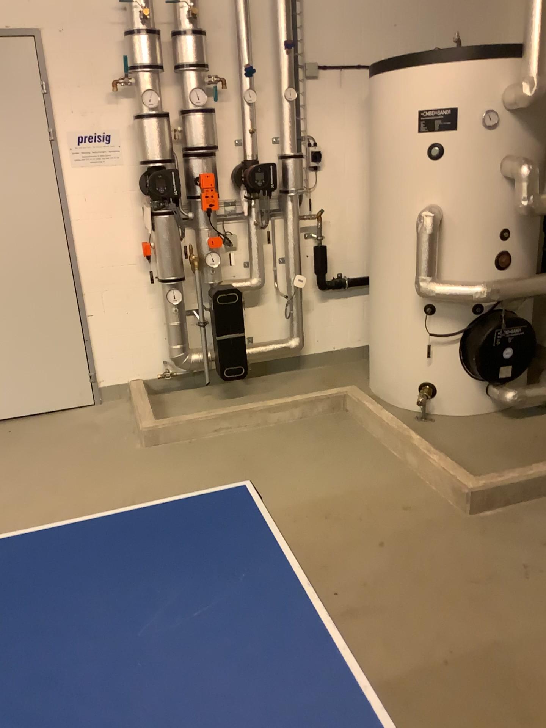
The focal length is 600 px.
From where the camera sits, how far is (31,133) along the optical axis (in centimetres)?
346

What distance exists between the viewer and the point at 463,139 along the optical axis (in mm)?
3104

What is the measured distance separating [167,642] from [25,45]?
11.2 feet

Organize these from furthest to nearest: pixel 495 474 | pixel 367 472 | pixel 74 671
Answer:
pixel 367 472
pixel 495 474
pixel 74 671

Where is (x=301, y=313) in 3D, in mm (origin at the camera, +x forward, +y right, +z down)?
(4348, 214, -311)

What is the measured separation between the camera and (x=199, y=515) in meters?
1.39

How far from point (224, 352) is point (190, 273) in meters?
0.55

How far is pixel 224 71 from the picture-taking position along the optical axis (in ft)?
11.8

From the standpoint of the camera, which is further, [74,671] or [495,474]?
[495,474]

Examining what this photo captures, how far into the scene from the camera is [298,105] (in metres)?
3.82

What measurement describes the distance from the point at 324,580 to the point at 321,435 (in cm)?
122

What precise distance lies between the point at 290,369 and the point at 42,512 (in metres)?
1.99

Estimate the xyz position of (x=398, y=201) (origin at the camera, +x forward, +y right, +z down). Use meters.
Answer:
(3.37, 0.71, -0.86)

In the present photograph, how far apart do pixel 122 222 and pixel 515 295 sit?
2.38 meters

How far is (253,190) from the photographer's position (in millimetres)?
3820

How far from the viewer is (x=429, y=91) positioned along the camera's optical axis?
3080 millimetres

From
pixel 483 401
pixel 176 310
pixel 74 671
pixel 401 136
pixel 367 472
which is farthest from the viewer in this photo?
pixel 176 310

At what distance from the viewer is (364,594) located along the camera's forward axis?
2186mm

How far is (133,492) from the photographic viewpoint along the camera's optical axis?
2951 millimetres

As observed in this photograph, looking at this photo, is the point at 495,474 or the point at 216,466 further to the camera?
the point at 216,466

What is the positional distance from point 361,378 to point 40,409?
2153 millimetres

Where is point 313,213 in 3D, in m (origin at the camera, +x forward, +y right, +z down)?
(4.11, 0.28, -0.97)

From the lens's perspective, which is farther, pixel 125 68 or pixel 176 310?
pixel 176 310
